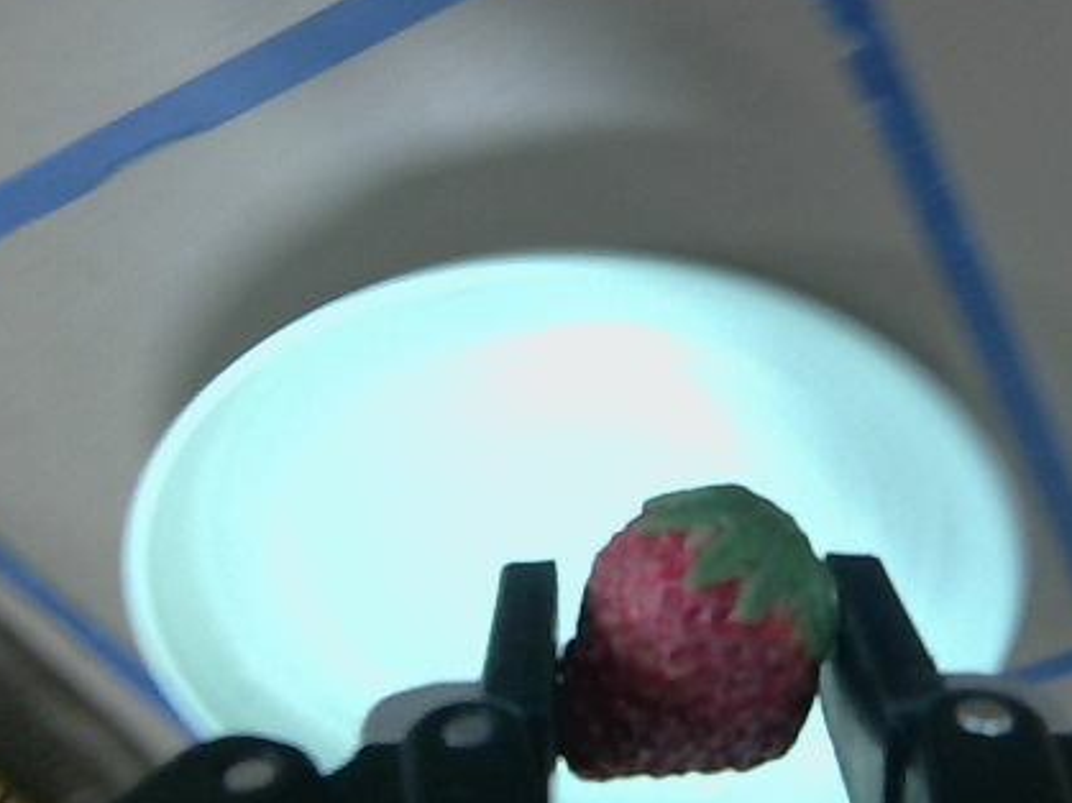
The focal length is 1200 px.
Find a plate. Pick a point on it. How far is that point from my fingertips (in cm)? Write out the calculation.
Where the fingertips would meet: pixel (694, 619), depth ≈ 15.9 cm
Plate: pixel (461, 420), depth ≈ 25.7 cm
Ahead = object depth − fingertip depth = 25.7 − 15.9 = 9.8 cm
Right of the fingertips ≈ -4.3 cm
Down from the fingertips ≈ -1.9 cm
Total distance = √(ahead² + right² + down²) = √(9.8² + (-4.3)² + (-1.9)²) = 10.9 cm
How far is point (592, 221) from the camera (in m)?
0.236
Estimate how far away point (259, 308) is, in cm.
24.7
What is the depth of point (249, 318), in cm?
24.9
